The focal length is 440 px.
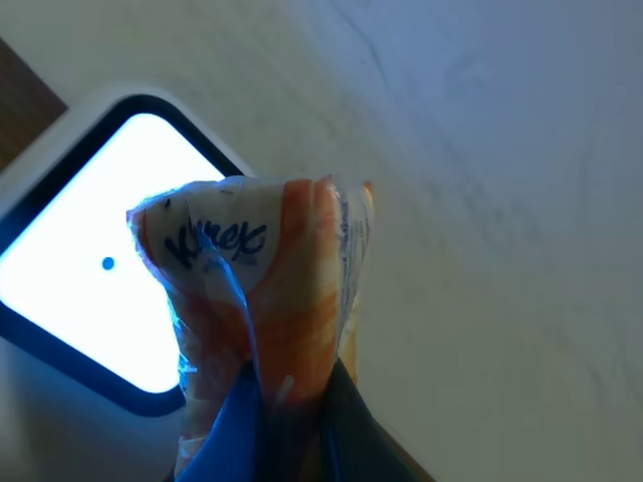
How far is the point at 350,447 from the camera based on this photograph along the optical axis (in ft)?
0.197

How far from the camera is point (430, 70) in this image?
0.172 metres

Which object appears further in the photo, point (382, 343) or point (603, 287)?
point (382, 343)

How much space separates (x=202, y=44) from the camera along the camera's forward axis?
183mm

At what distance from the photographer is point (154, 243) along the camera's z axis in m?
0.085

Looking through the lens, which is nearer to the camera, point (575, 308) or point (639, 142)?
point (639, 142)

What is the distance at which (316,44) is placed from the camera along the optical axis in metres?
0.174

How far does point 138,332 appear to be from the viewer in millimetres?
123

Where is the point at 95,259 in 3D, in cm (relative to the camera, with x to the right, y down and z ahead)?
(-6.4, 0.5, 11.7)

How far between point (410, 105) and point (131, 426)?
0.154 metres

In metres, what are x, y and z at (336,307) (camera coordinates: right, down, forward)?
(0.003, 0.012, 0.081)

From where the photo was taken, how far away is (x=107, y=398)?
0.114m

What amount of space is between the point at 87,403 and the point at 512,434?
0.272 m

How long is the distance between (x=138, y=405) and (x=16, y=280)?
0.047 meters

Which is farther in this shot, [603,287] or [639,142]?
[603,287]

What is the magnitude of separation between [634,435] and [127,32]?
0.348 m

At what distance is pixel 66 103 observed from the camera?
21.5cm
